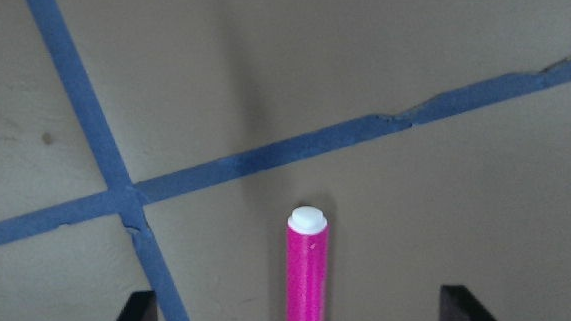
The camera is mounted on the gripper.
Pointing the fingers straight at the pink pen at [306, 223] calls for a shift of 5mm to the right and 22mm up.
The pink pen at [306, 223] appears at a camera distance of 178mm.
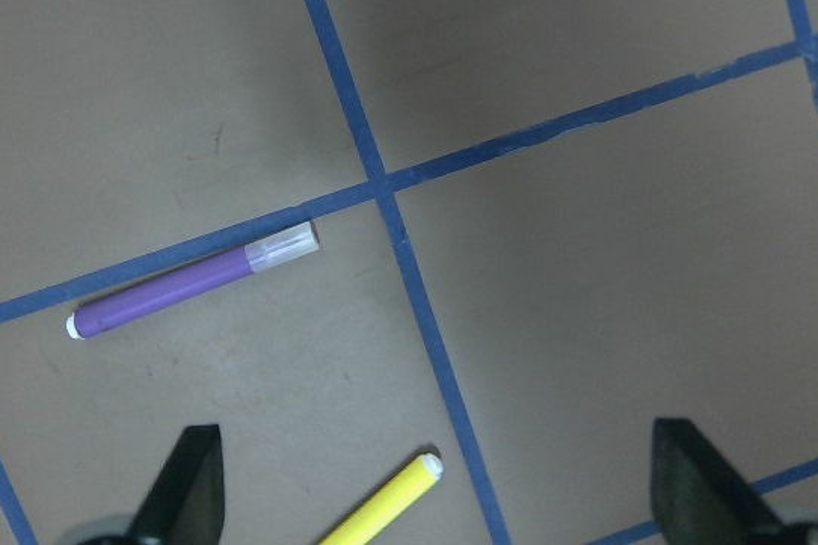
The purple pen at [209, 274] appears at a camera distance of 346mm.
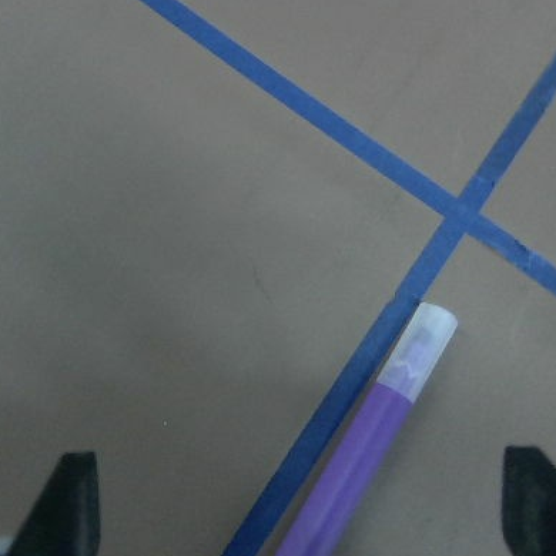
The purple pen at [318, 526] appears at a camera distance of 210mm.
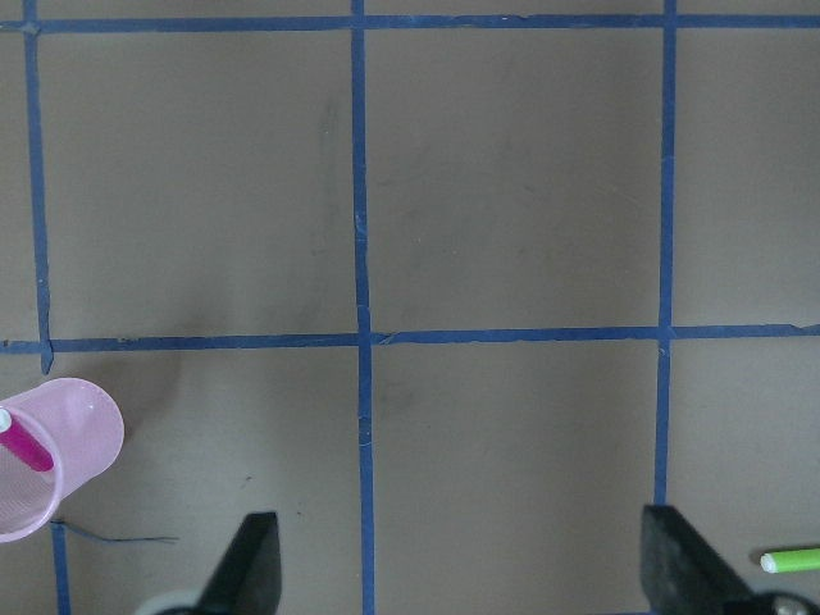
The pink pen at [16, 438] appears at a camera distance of 371mm.
